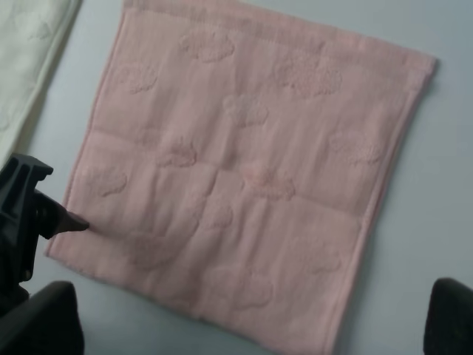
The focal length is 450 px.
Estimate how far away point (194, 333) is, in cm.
36.9
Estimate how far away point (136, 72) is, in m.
0.38
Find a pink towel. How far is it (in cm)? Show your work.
Pixel: (244, 186)
Edge pixels: (179, 311), (286, 14)
Span in the image = √((286 - 179)² + (311 - 14)²) = 316 px
Actual span ≈ 25.5 cm
Distance from the camera = focal length × actual span / span in the image = 450 × 25.5 / 316 = 36.3 cm
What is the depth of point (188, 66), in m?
0.37
